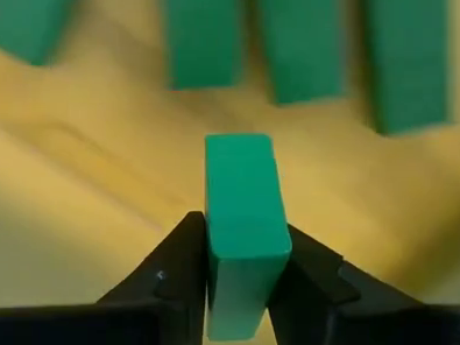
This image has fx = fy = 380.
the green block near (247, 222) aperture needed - 1.5 cm
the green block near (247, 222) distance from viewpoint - 7.4 cm
